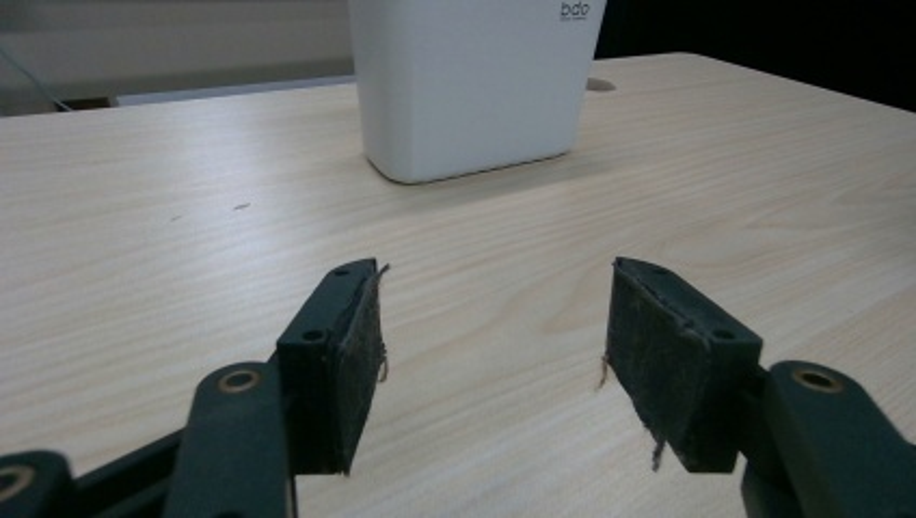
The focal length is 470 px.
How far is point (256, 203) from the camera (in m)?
0.258
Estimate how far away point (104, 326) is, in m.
0.178
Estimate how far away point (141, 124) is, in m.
0.346
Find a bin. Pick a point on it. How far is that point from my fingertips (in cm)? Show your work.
Where the fingertips would meet: at (498, 290), depth ≈ 11.4 cm
Bin: at (469, 80), depth ≈ 25.9 cm
Ahead = object depth - fingertip depth = 25.9 - 11.4 = 14.5 cm
Right of the fingertips ≈ -0.3 cm
Down from the fingertips ≈ -10.6 cm
Total distance = √(ahead² + right² + down²) = √(14.5² + (-0.3)² + (-10.6)²) = 18.0 cm
